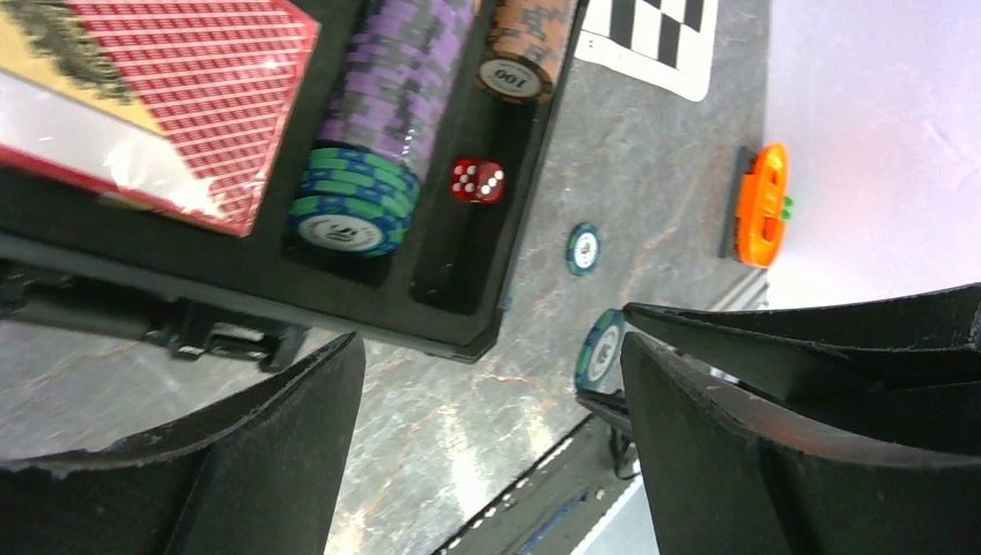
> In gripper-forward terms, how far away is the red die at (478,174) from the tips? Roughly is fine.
about 9 cm
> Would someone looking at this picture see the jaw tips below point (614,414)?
no
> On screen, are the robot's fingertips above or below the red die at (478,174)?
below
